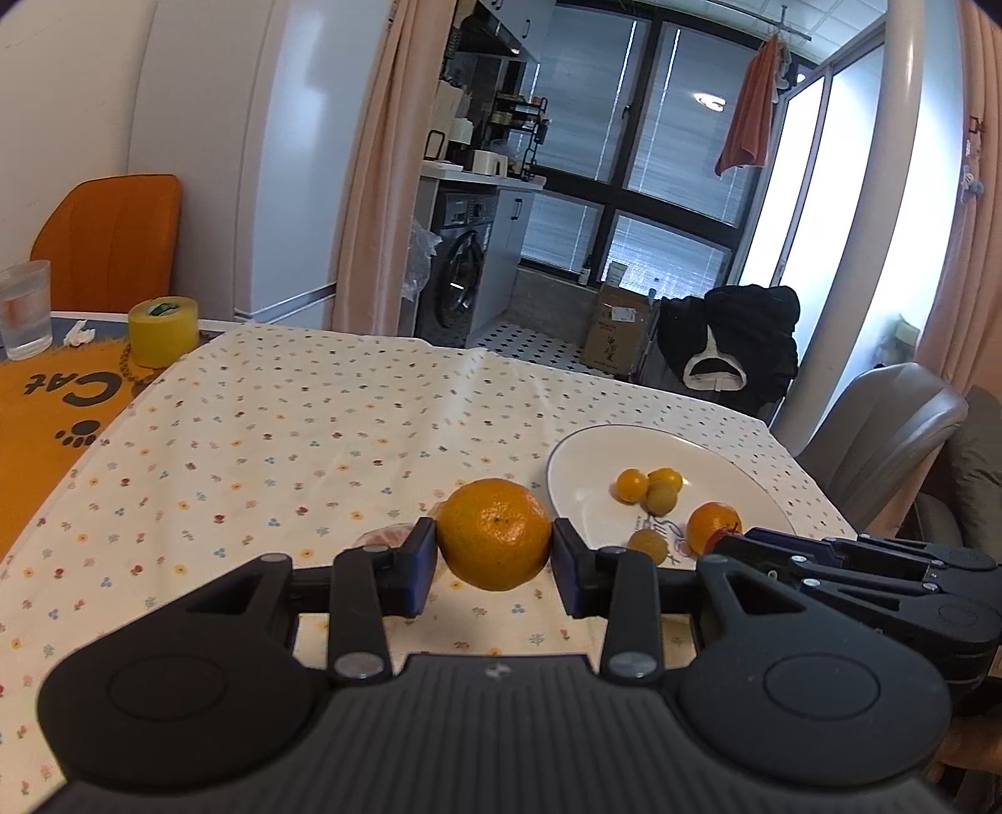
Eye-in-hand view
Input: Should I advise someone starting from the whole orange at [492, 524] to search to the right in the image for the yellow tape roll?
(A) no
(B) yes
Output: (A) no
Input: Which side of the yellow tape roll, left or right from the camera's view, is nearer to the whole orange at [492, 524] for a hand to reach in?
(A) right
(B) left
Output: (A) right
Input: To get rid of the part of the flowery cloth at [297, 442] with a single half-width crop, which side should I cut away, right or left?
(A) right
(B) left
Output: (B) left
